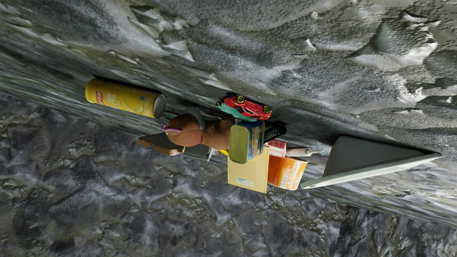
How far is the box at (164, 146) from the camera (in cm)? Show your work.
Opposite edges: (141, 136), (182, 152)
True size ~ 15.7 cm
Size in pixels = sqrt((182 - 141)**2 + (152 - 136)**2) = 44 px
Focal length ~ 330 px
Distance from the camera = focal length * true size / size in pixels = 330 * 15.7 / 44 = 117.8 cm
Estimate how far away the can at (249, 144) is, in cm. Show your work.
Opposite edges: (243, 120), (243, 164)
True size ~ 10.6 cm
Size in pixels = 164 - 120 = 44 px
Distance from the camera = focal length * true size / size in pixels = 330 * 10.6 / 44 = 79.5 cm
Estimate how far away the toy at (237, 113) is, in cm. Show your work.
Opposite edges: (216, 102), (253, 121)
True size ~ 9.5 cm
Size in pixels = sqrt((253 - 216)**2 + (121 - 102)**2) = 42 px
Distance from the camera = focal length * true size / size in pixels = 330 * 9.5 / 42 = 74.6 cm
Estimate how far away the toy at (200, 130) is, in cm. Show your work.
Opposite edges: (161, 127), (229, 142)
True size ~ 19.1 cm
Size in pixels = sqrt((229 - 161)**2 + (142 - 127)**2) = 70 px
Distance from the camera = focal length * true size / size in pixels = 330 * 19.1 / 70 = 90.0 cm
